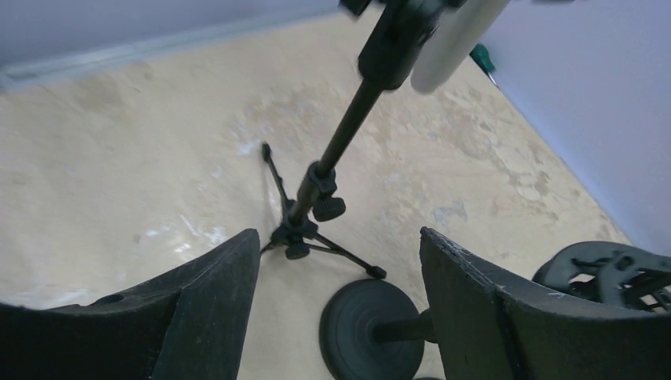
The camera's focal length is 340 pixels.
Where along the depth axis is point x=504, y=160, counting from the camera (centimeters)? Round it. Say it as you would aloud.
fifty-two centimetres
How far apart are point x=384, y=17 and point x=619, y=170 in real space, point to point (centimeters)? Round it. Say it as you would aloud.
fifty-nine centimetres
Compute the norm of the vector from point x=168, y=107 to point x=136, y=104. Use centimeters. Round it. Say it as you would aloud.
three centimetres
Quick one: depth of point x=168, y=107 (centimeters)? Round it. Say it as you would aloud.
thirty-eight centimetres
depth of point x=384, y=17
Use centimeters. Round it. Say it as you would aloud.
twelve centimetres
